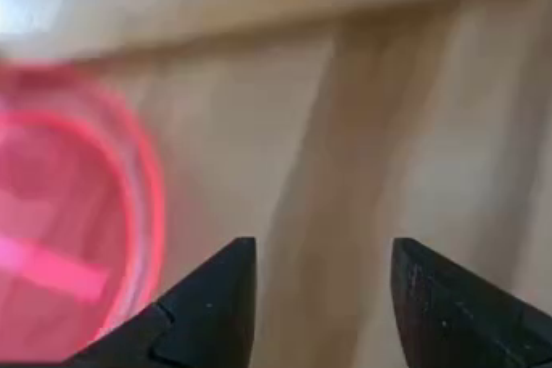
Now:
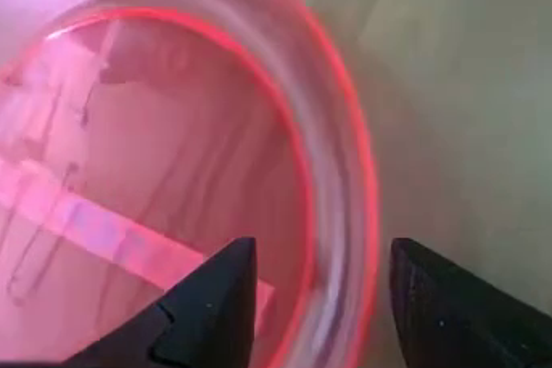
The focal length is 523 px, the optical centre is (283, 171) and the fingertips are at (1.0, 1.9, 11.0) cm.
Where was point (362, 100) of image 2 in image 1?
[163, 179]
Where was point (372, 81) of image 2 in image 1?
[168, 164]
